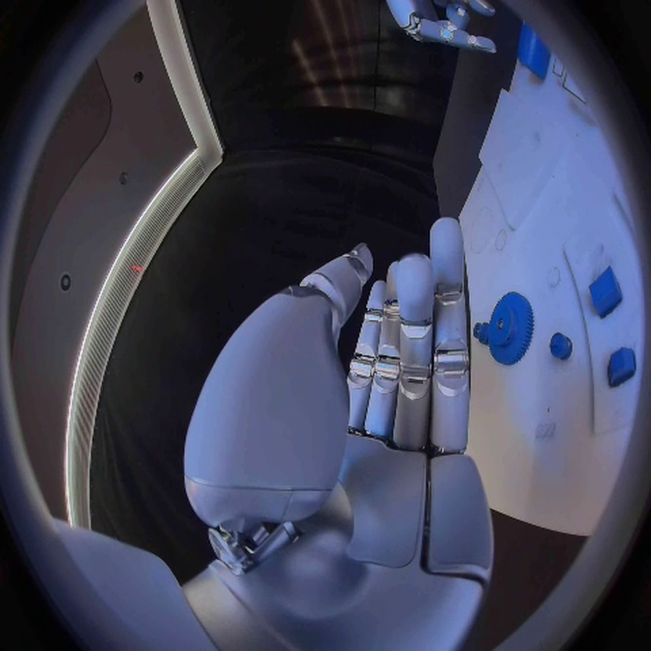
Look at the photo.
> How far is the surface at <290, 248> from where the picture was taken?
roughly 79.0cm
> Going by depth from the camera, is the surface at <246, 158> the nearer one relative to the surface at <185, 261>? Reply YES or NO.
NO
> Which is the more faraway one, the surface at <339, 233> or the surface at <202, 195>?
the surface at <202, 195>
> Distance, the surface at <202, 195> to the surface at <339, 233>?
roughly 102.4cm
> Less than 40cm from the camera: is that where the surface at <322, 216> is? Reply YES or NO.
NO
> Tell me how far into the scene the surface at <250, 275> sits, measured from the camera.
roughly 76.4cm
